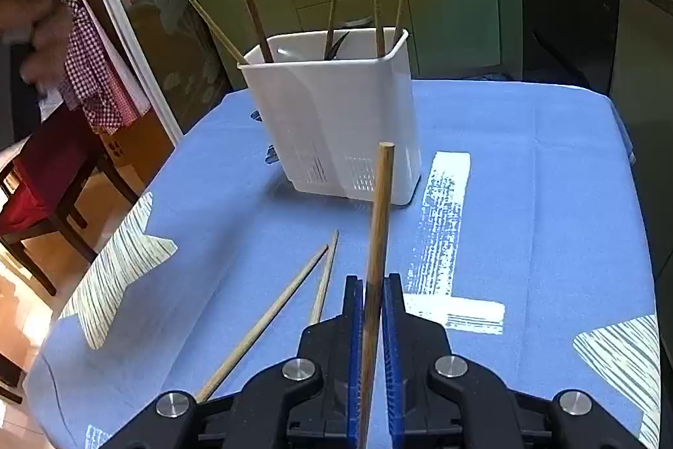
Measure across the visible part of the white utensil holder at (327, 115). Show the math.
Real size ≈ 16.2 cm
Opposite edges: (321, 31), (339, 196)
Apparent size = √((339 − 321)² + (196 − 31)²) = 166 px
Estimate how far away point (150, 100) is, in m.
1.159
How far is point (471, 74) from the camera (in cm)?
184.0
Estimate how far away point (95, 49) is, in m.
1.005
